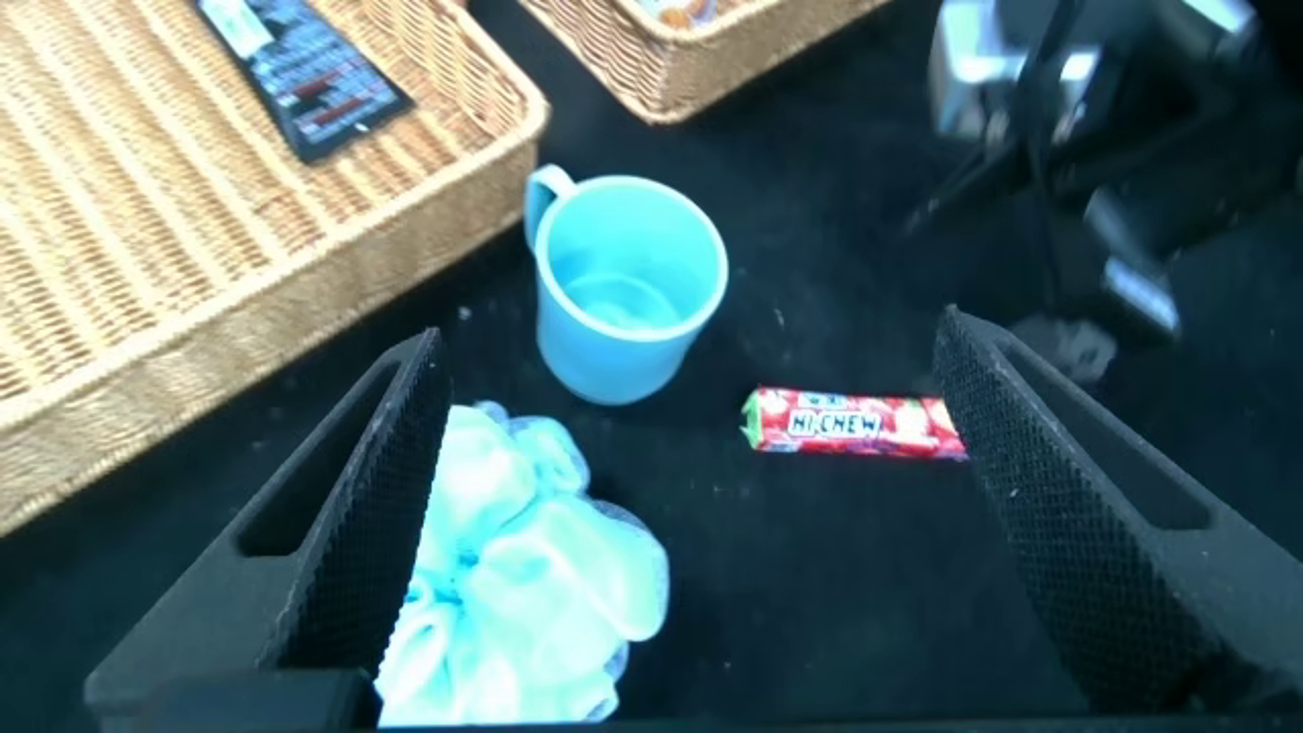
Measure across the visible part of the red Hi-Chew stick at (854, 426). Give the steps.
Physical span ≈ 2.8 cm
Edge pixels: (853, 453), (856, 398)
Apparent span = √((856 - 853)² + (453 - 398)²) = 55 px
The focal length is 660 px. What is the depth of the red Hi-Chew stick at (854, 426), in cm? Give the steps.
Depth = focal length · physical span / apparent span = 660 · 2.8 / 55 = 33.6 cm
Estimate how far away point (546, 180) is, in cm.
28.8
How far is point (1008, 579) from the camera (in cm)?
33.4
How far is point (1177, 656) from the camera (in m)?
0.066
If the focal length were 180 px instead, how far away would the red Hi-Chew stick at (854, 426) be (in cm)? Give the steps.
Depth = focal length · physical span / apparent span = 180 · 2.8 / 55 = 9.2 cm
